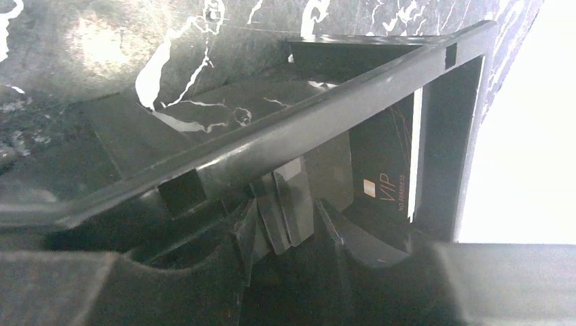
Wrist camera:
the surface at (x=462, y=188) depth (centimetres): 13.9
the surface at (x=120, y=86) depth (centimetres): 10.7
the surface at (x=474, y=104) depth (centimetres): 11.6
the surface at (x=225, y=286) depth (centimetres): 7.4
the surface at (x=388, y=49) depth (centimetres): 10.6
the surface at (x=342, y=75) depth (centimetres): 11.8
